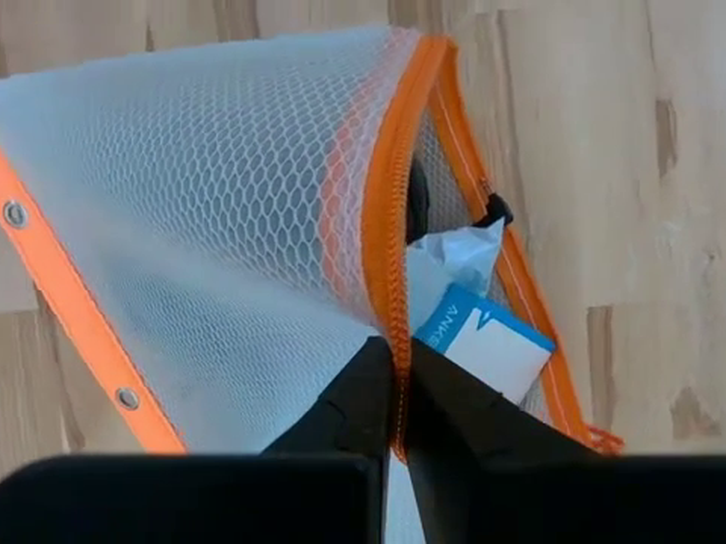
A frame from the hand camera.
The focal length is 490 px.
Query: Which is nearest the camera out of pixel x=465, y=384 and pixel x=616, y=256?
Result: Pixel x=465, y=384 is in front.
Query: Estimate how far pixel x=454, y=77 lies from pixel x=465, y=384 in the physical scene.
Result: It comes to 21.3 cm.
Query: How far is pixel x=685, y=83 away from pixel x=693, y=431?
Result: My estimate is 19.4 cm.
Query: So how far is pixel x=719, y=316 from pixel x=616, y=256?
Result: approx 6.9 cm
